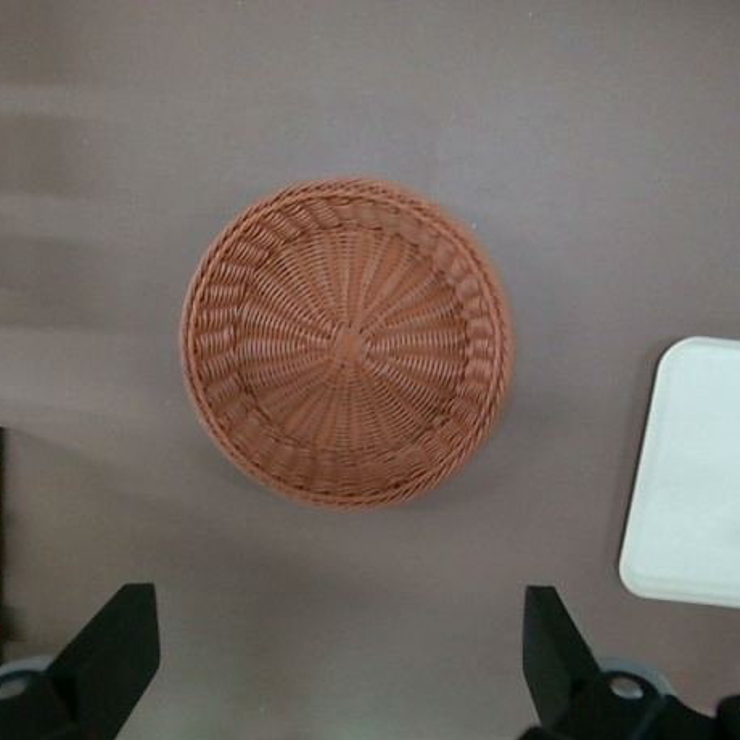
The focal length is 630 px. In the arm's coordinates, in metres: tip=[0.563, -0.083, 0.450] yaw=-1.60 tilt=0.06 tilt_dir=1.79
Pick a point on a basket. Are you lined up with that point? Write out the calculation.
Basket: pixel (343, 341)
Where the gripper would land: (402, 367)
Error right in the picture ≈ -0.055 m
Error up in the picture ≈ 0.024 m
Picture right, in the arm's axes = (cos(yaw), sin(yaw)) = (cos(-1.60), sin(-1.60)) = (-0.029, -1.000)
Picture up, in the arm's axes = (-sin(yaw), cos(yaw)) = (1.000, -0.029)
Move = error right × picture right + error up × picture up = -0.055 × (-0.029, -1.000) + 0.024 × (1.000, -0.029) = (0.026, 0.054) m
Target = tip + move = (0.563, -0.083) + (0.026, 0.054) = (0.589, -0.029) m
Distance to move = √(0.026² + 0.054²) = 0.060 m
Lined up (within 0.02 m)? 0.060 ≥ 0.02, so no
